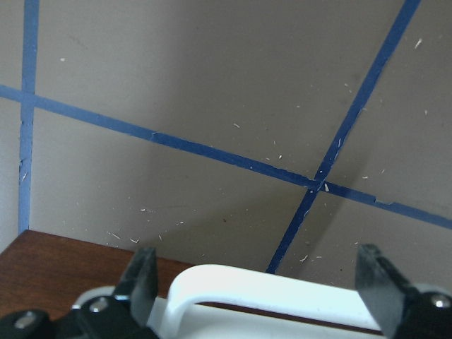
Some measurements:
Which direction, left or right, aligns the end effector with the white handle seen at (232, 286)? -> Easy: left.
